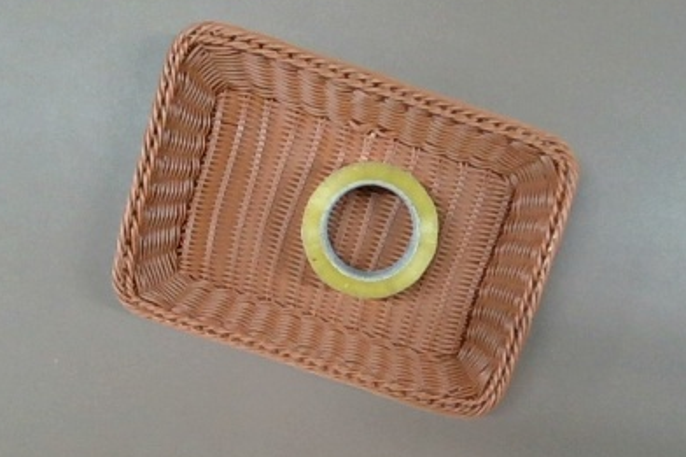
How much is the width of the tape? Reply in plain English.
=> That'd be about 11.3 cm.
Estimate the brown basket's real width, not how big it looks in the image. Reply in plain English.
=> Probably around 24.3 cm.
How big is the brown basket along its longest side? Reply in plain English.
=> Maybe 34.2 cm.
